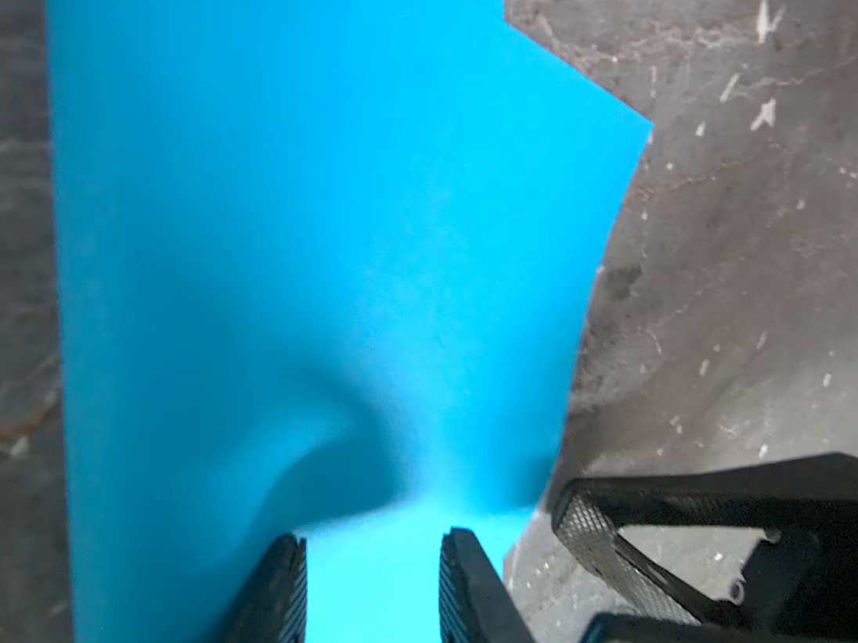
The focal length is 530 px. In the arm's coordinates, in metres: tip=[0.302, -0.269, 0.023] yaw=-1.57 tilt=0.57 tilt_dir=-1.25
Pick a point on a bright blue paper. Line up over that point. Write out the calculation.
Bright blue paper: pixel (341, 174)
Spot straight below the gripper: (343, 534)
Offset right in the image ≈ -0.001 m
Offset up in the image ≈ 0.065 m
Image right, in the arm's axes = (cos(yaw), sin(yaw)) = (cos(-1.57), sin(-1.57)) = (0.001, -1.000)
Image up, in the arm's axes = (-sin(yaw), cos(yaw)) = (1.000, 0.001)
Move = offset right · image right + offset up · image up = -0.001 · (0.001, -1.000) + 0.065 · (1.000, 0.001) = (0.065, 0.001) m
Goal = tip + move = (0.302, -0.269) + (0.065, 0.001) = (0.367, -0.268) m
Distance to move = √(0.065² + 0.001²) = 0.065 m
Lined up before the move (within 0.02 m)? 0.065 ≥ 0.02, so no
